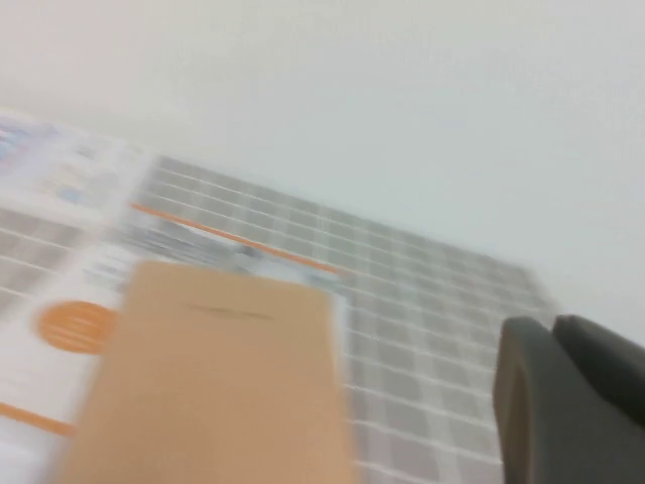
Operator: From this vantage point, how far off is the brown notebook seen at (212, 373)? I need it in inches. Round it.
Robot: Estimated at 13 in.
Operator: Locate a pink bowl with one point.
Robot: I can't spot any pink bowl.
